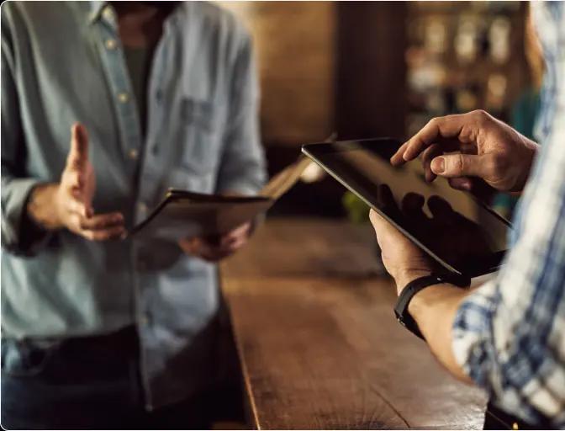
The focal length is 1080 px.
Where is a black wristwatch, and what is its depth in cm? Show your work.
Position in the image: (417, 289)
Edges: (396, 318), (456, 274)
Span in pixels = sqrt((456 - 396)^2 + (318 - 274)^2) = 74 px
Real span ≈ 7.2 cm
Depth = focal length * real span / span in pixels = 1080 * 7.2 / 74 = 105.1 cm
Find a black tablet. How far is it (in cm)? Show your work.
Position in the image: (418, 204)
Edges: (305, 145), (502, 258)
Span in pixels = sqrt((502 - 305)^2 + (258 - 145)^2) = 227 px
Real span ≈ 24.5 cm
Depth = focal length * real span / span in pixels = 1080 * 24.5 / 227 = 116.6 cm
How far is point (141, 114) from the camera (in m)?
1.650
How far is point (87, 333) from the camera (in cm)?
161.1
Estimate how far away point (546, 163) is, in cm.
88.7
